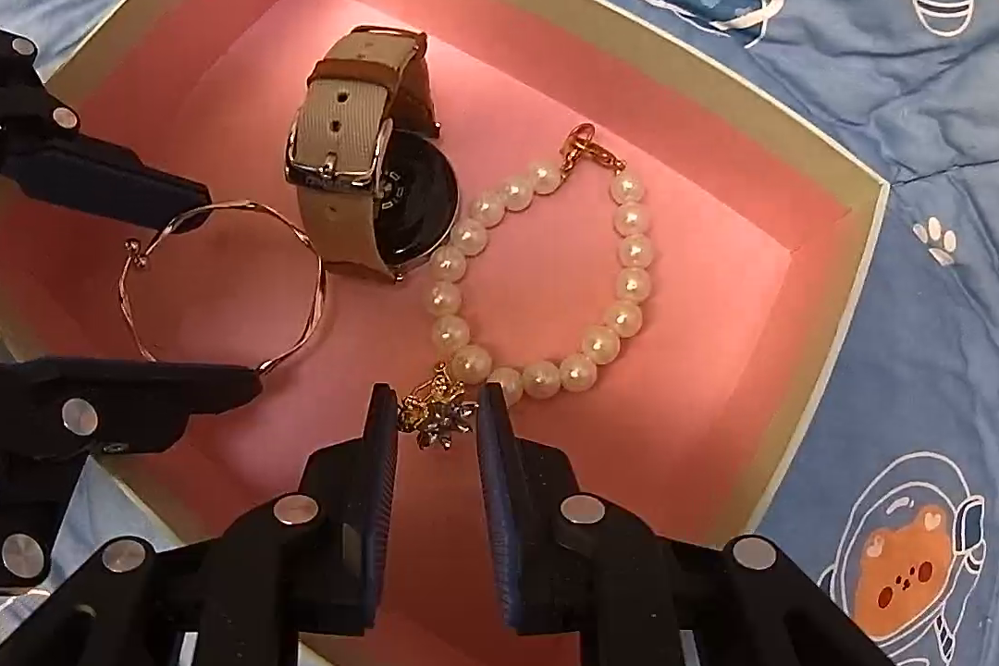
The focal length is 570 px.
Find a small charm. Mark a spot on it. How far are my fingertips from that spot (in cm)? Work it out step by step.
Where the fingertips would meet: at (438, 409), depth ≈ 12.9 cm
Small charm: at (437, 409), depth ≈ 13.0 cm
Forward = object depth − fingertip depth = 13.0 − 12.9 = 0.1 cm
Right of the fingertips ≈ 0.0 cm
Down from the fingertips ≈ 0.0 cm
Straight-line distance = √(forward² + right² + down²) = √(0.1² + 0.0² + 0.0²) = 0.1 cm
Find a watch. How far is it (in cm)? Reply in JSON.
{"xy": [370, 175], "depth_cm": 10.6}
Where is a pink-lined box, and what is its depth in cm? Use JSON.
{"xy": [766, 217], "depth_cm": 14.5}
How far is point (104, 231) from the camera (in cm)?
16.5
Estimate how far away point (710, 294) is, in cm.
14.7
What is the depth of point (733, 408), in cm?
13.0
